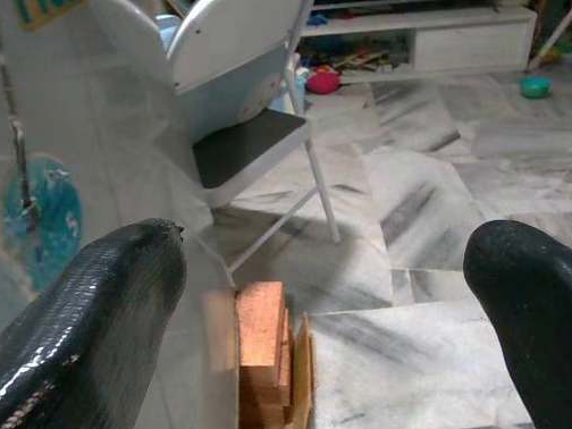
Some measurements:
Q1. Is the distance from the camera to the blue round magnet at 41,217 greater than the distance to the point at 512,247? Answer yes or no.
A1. Yes.

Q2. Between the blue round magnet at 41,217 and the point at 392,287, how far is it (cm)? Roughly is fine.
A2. 96 cm.

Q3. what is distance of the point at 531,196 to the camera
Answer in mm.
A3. 1361 mm.

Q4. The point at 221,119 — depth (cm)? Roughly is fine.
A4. 96 cm.

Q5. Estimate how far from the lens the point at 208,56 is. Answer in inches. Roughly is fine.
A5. 30 in.

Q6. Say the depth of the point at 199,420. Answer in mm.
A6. 480 mm.

